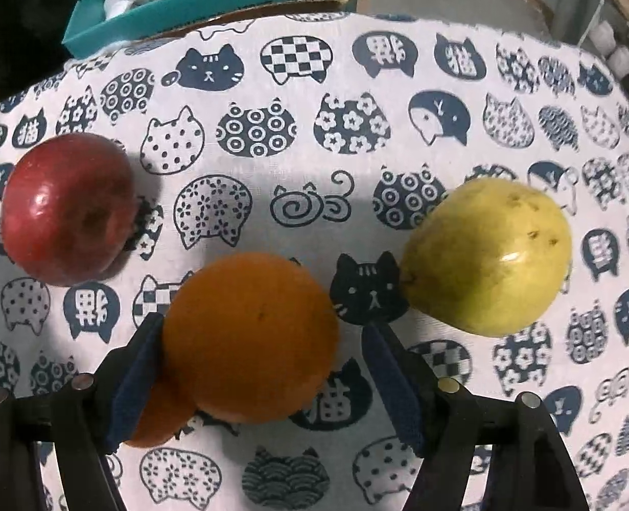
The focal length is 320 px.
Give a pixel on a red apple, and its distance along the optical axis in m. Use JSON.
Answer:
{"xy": [68, 208], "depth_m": 0.090}

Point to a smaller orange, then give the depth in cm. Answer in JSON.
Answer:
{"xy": [155, 412], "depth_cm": 9.3}

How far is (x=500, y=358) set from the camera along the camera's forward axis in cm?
13.3

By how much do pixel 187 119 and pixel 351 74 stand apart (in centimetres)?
9.4

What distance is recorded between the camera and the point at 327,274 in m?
0.14

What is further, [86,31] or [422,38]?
[86,31]

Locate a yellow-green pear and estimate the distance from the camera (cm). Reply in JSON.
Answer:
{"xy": [489, 257], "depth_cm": 9.0}

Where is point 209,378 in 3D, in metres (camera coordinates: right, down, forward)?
(-0.031, 0.038, 0.088)

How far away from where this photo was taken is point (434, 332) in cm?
13.8

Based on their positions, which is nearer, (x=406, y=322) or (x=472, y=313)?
(x=472, y=313)

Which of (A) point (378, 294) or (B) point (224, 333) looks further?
(A) point (378, 294)

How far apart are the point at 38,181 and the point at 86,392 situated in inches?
3.11

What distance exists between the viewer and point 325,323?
101 millimetres

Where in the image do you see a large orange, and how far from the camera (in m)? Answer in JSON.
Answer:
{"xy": [251, 334], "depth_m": 0.089}

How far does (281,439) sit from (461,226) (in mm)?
113

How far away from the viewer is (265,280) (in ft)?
0.32

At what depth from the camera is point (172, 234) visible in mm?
145

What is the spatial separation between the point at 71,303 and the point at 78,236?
2.43 inches

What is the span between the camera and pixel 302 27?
152mm

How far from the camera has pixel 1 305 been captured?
12.1 centimetres

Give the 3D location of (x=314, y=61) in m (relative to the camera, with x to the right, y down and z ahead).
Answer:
(0.004, -0.108, 0.154)
